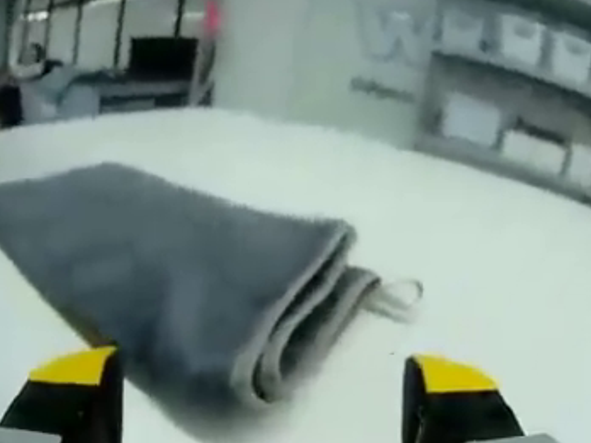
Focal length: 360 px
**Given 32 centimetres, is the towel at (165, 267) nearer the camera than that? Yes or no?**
yes

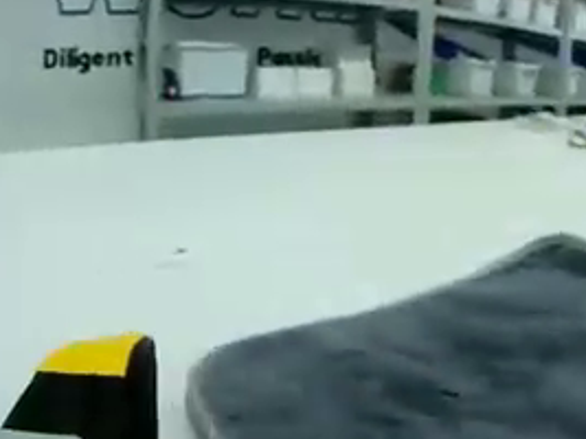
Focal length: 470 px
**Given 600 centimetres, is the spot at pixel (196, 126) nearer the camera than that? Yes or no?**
yes

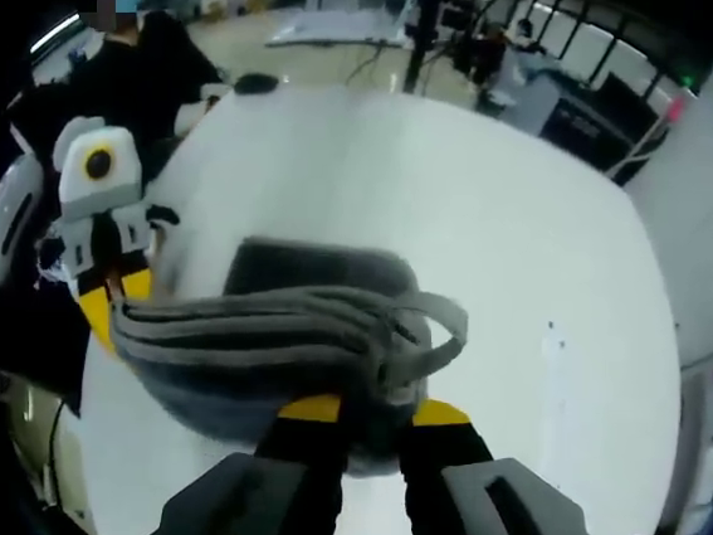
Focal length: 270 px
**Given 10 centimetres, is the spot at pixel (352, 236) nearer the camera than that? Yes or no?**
no

